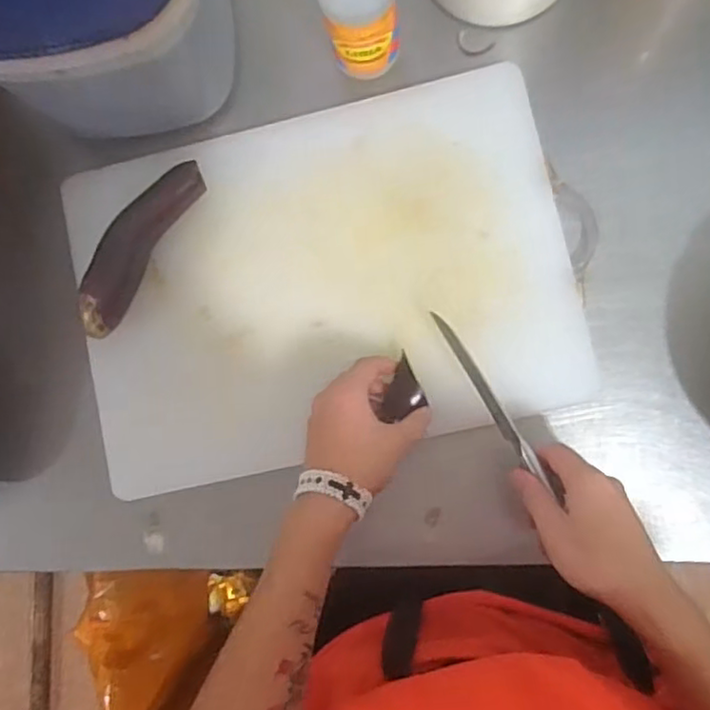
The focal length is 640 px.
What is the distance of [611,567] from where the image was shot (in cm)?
41.8

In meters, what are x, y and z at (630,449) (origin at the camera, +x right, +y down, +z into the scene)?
(0.236, 0.081, 0.544)

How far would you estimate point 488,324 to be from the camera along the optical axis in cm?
56.4

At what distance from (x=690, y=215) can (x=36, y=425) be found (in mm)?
636

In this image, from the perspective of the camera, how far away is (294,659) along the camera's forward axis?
38.9 cm

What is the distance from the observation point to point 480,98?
0.562 metres

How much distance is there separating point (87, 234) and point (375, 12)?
0.328 metres

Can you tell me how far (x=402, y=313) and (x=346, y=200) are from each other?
0.362 feet

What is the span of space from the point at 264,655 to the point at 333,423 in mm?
158

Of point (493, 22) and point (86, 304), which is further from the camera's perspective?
point (493, 22)

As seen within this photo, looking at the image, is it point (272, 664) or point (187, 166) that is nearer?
point (272, 664)

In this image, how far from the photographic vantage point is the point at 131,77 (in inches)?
22.91

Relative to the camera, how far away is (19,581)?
146.6cm

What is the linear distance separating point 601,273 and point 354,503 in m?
0.318

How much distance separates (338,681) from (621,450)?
11.70 inches

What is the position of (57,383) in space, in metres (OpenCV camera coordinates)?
(-0.293, 0.028, 0.626)

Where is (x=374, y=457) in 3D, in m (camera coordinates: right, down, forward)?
(0.014, 0.074, 0.457)

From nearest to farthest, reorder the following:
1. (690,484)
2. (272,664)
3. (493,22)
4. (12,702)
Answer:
(272,664), (690,484), (493,22), (12,702)

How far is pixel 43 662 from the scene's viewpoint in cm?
118.1

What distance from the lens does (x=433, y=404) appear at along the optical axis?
546 mm

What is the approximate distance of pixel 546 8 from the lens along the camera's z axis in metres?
0.597

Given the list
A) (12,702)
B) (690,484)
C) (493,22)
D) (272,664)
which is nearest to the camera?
(272,664)

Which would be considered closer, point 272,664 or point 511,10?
point 272,664
